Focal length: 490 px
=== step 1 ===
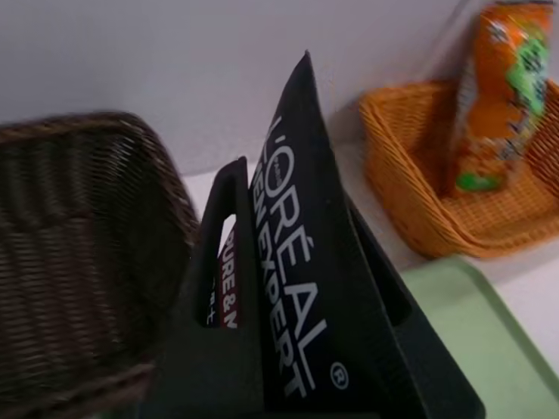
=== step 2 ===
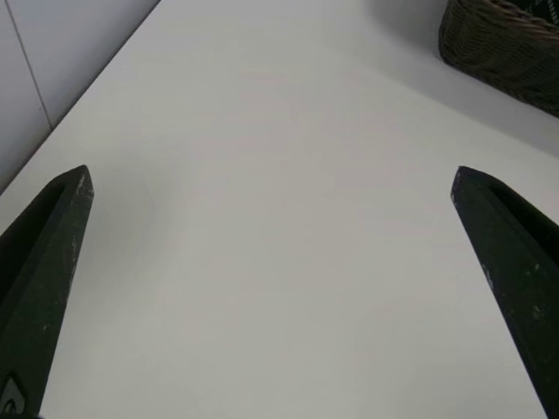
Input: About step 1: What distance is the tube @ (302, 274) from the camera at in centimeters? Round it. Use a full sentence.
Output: The range from the camera to the tube @ (302, 274) is 9 centimetres.
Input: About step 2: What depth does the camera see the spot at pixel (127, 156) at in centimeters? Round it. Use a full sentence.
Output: The camera is separated from the spot at pixel (127, 156) by 37 centimetres.
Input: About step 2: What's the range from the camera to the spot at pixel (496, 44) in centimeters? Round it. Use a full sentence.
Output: The spot at pixel (496, 44) sits 43 centimetres from the camera.
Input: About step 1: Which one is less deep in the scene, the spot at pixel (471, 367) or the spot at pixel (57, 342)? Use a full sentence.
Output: In the depth comparison of the spot at pixel (471, 367) and the spot at pixel (57, 342), the closer one is the spot at pixel (57, 342).
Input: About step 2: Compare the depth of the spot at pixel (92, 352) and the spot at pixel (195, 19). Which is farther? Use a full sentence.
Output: Of the spot at pixel (92, 352) and the spot at pixel (195, 19), the more remote from the camera is the spot at pixel (195, 19).
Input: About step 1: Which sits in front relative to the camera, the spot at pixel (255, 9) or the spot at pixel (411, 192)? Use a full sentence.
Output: When the spot at pixel (255, 9) and the spot at pixel (411, 192) are compared by distance to the camera, the closer is the spot at pixel (255, 9).
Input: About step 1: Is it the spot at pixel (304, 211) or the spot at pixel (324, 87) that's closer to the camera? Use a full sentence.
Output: For the spot at pixel (304, 211) versus the spot at pixel (324, 87), closer to the camera is the spot at pixel (304, 211).
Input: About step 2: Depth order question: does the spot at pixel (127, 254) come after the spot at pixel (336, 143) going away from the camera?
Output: No
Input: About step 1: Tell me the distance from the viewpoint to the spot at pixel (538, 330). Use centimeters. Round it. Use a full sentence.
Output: The camera is separated from the spot at pixel (538, 330) by 50 centimetres.
